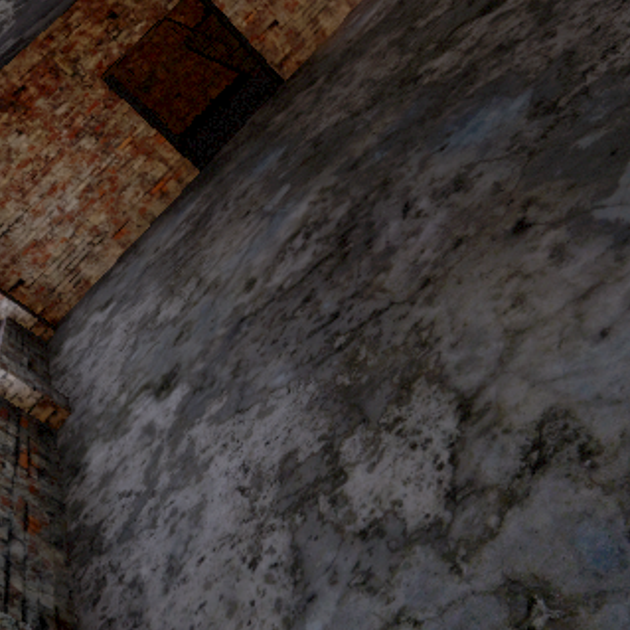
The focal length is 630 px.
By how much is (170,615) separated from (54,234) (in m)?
9.18

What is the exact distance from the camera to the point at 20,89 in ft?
34.4

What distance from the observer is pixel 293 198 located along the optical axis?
613 centimetres

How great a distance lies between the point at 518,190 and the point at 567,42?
152cm

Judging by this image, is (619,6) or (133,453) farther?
(133,453)

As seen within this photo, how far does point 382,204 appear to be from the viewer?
4398mm

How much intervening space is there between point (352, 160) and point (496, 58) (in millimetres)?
1526

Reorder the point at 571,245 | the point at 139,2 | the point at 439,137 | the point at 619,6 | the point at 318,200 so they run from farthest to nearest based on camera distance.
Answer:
the point at 139,2, the point at 318,200, the point at 439,137, the point at 619,6, the point at 571,245

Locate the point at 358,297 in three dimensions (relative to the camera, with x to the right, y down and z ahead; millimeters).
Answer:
(278, -116, 3712)

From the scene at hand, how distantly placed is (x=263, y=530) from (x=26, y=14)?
837 cm

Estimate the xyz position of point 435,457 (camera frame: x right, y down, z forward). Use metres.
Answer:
(0.47, 0.53, 2.37)

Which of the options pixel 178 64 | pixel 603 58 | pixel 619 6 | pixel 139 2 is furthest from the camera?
pixel 178 64

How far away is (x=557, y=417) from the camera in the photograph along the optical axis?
2.04 metres

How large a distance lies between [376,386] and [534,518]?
119 cm

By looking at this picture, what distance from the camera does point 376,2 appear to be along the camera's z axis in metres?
10.8

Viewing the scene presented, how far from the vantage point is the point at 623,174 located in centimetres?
260

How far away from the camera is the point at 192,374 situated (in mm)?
4870

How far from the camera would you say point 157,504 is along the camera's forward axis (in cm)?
385

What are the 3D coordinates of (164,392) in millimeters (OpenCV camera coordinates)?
(-1101, 566, 5052)

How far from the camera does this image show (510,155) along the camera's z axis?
348 centimetres

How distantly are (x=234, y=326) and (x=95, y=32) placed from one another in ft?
26.5

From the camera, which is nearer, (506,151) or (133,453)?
(506,151)

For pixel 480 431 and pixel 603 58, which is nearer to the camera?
pixel 480 431
